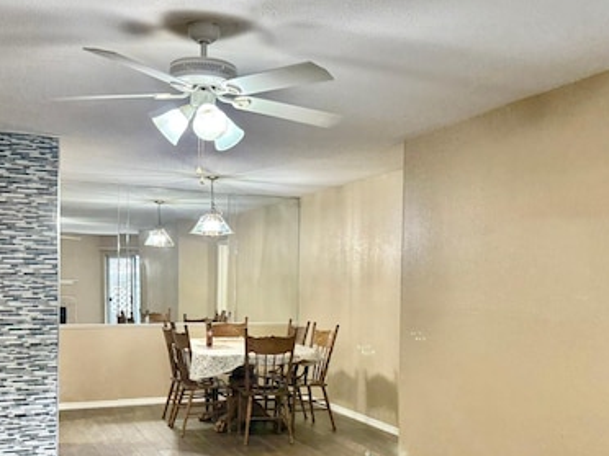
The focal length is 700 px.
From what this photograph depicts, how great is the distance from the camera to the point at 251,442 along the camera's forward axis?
540 centimetres

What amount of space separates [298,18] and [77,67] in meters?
1.16

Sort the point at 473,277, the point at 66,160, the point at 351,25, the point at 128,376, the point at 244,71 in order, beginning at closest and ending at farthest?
the point at 351,25 < the point at 244,71 < the point at 473,277 < the point at 66,160 < the point at 128,376

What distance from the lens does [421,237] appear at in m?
4.57

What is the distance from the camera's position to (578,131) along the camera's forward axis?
3.43 m

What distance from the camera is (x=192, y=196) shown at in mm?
7455

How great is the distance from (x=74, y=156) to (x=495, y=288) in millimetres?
3368

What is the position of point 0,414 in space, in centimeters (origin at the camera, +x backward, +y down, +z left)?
(-453, 124, 202)

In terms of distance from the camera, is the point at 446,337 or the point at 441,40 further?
the point at 446,337

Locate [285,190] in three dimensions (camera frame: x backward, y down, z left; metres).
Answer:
(-7.42, -0.39, 0.20)

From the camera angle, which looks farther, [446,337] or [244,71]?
[446,337]

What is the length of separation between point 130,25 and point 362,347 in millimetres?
4456

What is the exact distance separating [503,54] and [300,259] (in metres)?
5.02

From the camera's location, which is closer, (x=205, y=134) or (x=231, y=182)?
(x=205, y=134)

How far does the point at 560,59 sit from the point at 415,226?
1715 millimetres

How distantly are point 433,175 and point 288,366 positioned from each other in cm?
218

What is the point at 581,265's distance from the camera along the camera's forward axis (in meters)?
3.33

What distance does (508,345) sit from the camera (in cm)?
375

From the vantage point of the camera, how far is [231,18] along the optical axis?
8.70 feet

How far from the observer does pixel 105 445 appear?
5.17 metres

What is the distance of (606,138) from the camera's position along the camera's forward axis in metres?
3.27

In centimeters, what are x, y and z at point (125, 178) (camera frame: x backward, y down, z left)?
(-660, -45, 169)

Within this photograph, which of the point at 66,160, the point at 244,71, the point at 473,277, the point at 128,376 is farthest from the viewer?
the point at 128,376
